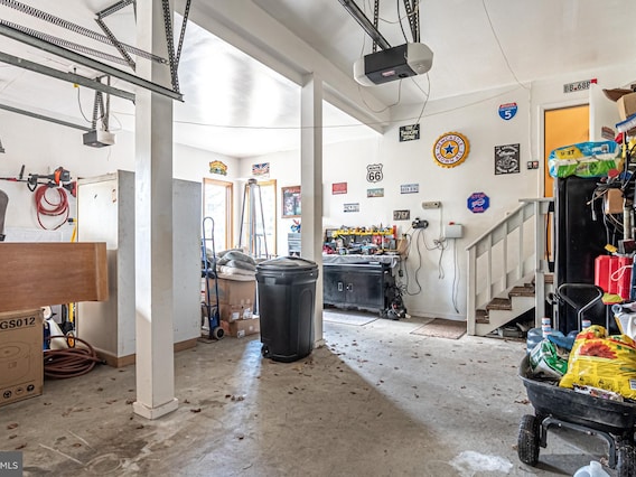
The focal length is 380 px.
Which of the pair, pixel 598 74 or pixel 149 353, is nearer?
pixel 149 353

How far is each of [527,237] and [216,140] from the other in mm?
5615

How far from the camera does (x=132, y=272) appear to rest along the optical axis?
3.71 meters

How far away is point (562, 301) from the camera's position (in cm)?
340

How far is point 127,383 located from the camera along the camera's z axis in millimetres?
3191

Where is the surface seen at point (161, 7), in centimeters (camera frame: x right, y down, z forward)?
(-107, -159, 258)

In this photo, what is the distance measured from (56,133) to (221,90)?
8.98ft

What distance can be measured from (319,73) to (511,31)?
2.08 meters

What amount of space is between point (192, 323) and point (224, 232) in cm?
459

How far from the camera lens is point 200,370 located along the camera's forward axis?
3561 millimetres

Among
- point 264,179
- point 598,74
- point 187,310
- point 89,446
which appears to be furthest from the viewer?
point 264,179

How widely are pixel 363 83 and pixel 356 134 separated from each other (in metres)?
3.58

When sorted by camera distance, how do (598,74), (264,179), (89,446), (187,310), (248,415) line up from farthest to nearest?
1. (264,179)
2. (598,74)
3. (187,310)
4. (248,415)
5. (89,446)

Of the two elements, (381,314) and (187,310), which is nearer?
(187,310)

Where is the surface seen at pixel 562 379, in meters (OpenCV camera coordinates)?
(1.22, 0.70, 1.96)

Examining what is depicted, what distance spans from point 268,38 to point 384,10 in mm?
1144

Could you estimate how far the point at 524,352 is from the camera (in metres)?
4.31

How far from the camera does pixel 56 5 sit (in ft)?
10.2

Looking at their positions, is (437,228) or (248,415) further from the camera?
(437,228)

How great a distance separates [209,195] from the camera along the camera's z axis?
27.6 feet

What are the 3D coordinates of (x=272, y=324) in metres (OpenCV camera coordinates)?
(-0.46, 0.87, 3.84)

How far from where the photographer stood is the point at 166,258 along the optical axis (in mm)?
2640

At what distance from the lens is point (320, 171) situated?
14.8ft
